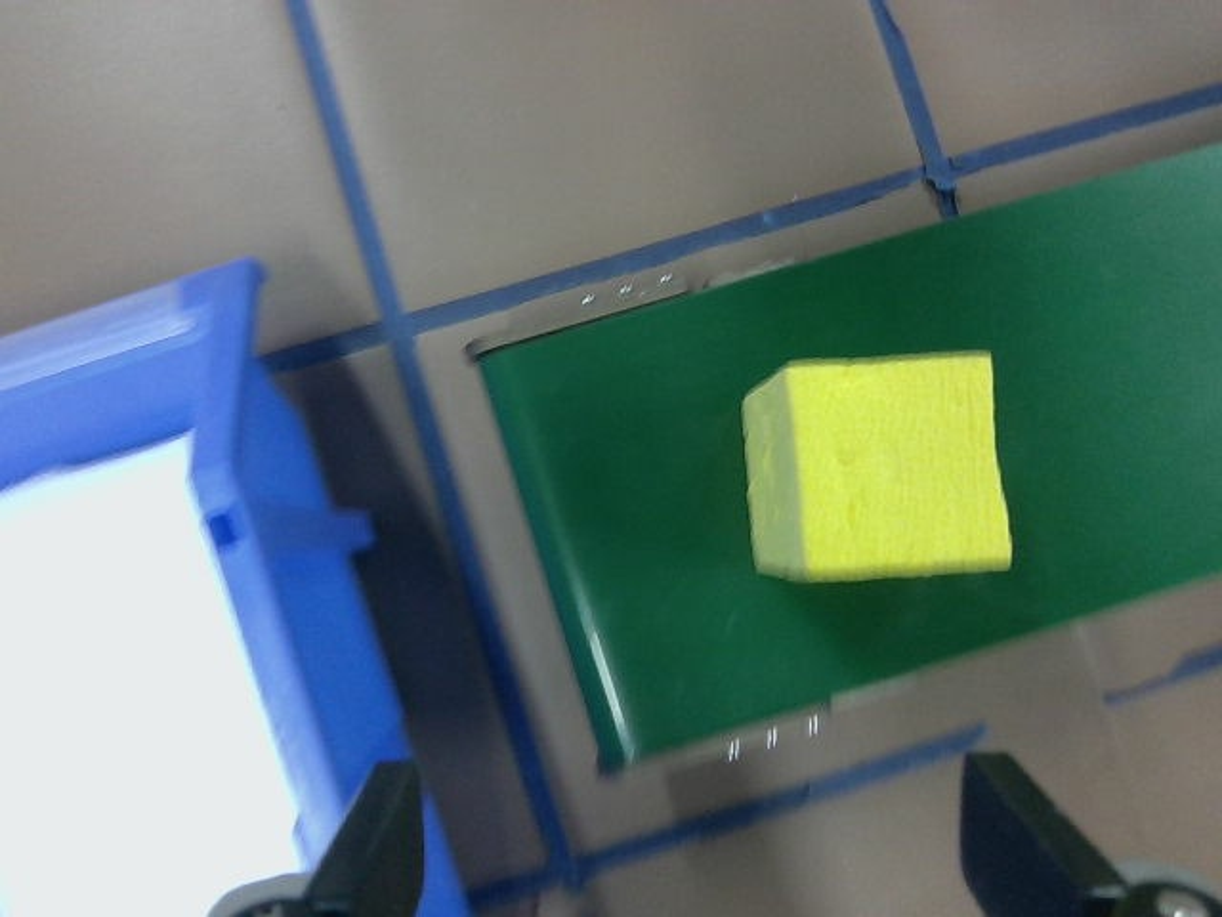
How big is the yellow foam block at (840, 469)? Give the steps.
Actual size ≈ 7.4 cm
Opposite edges: (749, 476), (994, 459)
Size in the image = √((994 − 749)² + (476 − 459)²) = 246 px
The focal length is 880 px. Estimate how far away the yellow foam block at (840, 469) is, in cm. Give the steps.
Depth = focal length × actual size / size in the image = 880 × 7.4 / 246 = 26.5 cm
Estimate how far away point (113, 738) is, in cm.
33.5
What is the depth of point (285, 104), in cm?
36.0
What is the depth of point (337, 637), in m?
0.296
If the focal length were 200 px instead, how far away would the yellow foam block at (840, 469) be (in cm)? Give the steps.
Depth = focal length × actual size / size in the image = 200 × 7.4 / 246 = 6.0 cm
